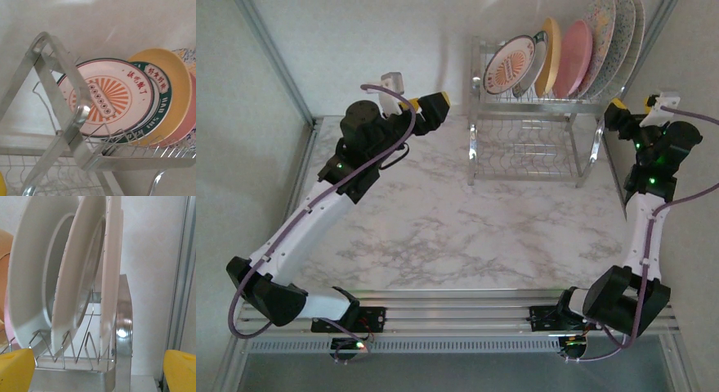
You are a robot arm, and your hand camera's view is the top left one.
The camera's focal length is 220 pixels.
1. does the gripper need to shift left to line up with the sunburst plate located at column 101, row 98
Yes
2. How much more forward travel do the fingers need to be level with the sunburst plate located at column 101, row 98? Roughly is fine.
About 11 in
